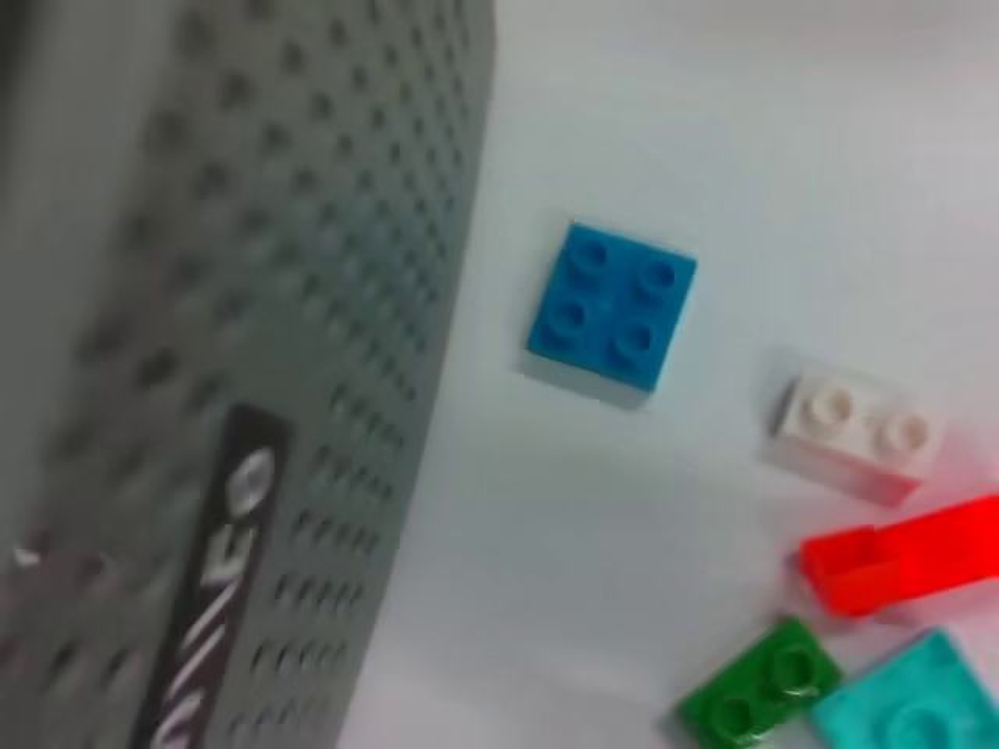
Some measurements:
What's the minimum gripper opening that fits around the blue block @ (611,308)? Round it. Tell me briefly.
It's about 0.03 m across.

